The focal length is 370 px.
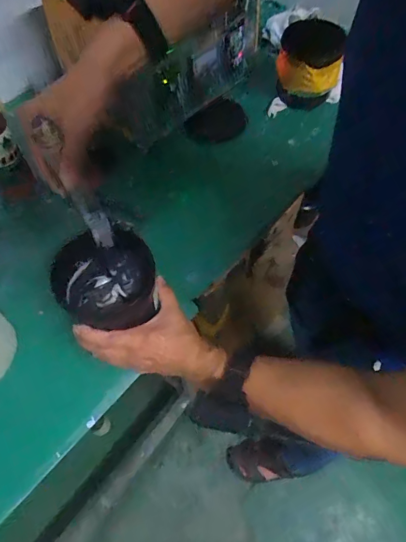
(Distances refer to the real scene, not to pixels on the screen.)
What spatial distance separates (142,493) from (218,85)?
1.125 m

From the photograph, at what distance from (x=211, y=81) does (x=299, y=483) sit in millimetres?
1098

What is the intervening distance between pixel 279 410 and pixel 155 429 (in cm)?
75.9

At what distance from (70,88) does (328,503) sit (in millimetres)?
1190

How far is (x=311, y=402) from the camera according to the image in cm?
36.3

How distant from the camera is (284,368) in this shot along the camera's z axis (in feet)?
1.296

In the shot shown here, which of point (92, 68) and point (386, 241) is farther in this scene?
point (386, 241)

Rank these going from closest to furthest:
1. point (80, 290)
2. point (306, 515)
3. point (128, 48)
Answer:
point (128, 48), point (80, 290), point (306, 515)

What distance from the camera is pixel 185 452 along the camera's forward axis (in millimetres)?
1193

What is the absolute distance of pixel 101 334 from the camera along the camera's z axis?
16.91 inches

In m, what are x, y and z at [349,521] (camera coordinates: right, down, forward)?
(0.405, 0.692, 1.029)

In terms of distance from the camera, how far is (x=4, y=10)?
2.435 feet

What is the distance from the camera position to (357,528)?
102.3cm

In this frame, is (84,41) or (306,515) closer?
(84,41)

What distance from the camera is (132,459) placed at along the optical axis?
1004mm

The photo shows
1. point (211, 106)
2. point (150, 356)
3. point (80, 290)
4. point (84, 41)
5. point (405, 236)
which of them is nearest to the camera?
point (150, 356)

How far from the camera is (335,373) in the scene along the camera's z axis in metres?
0.370

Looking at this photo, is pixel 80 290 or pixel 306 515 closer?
pixel 80 290

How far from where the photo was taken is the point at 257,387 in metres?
0.399

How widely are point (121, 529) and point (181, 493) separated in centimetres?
19.3

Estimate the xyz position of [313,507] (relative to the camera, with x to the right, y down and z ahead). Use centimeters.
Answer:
(31.5, 67.1, 105.7)

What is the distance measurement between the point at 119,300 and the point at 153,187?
387mm

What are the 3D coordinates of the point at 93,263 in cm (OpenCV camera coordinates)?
(-15.1, -1.1, 51.0)
